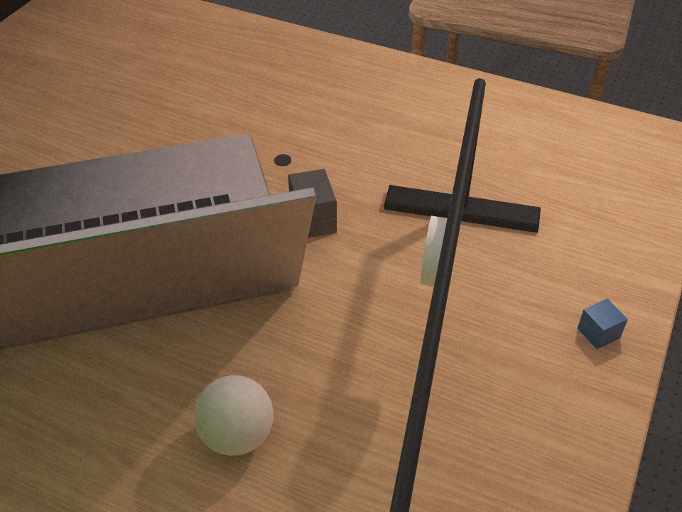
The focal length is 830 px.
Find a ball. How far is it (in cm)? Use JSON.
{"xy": [233, 415], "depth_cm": 63.5}
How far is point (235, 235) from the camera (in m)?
0.625
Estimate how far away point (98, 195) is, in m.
0.874
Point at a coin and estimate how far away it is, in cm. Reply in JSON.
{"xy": [282, 160], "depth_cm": 92.8}
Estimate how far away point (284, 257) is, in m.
0.701
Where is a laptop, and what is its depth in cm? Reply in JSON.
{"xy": [145, 249], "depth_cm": 60.7}
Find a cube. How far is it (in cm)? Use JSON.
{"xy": [602, 323], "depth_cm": 73.5}
